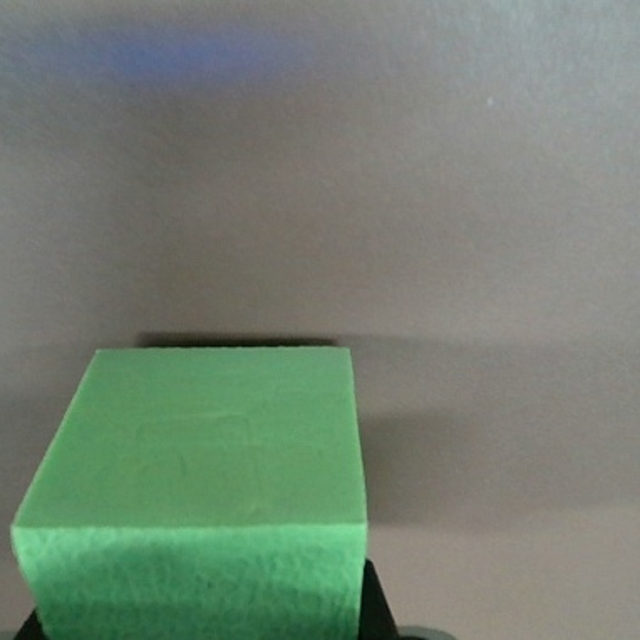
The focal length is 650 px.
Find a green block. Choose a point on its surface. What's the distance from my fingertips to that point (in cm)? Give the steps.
Where the fingertips would meet: pixel (219, 585), depth ≈ 16.4 cm
Green block: pixel (188, 530), depth ≈ 10.6 cm
Ahead = object depth − fingertip depth = 10.6 − 16.4 = -5.8 cm
Right of the fingertips ≈ -0.1 cm
Down from the fingertips ≈ -3.0 cm
Distance = √(ahead² + right² + down²) = √((-5.8)² + (-0.1)² + (-3.0)²) = 6.5 cm
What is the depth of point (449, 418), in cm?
17.0
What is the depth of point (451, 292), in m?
0.153
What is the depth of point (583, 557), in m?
0.189
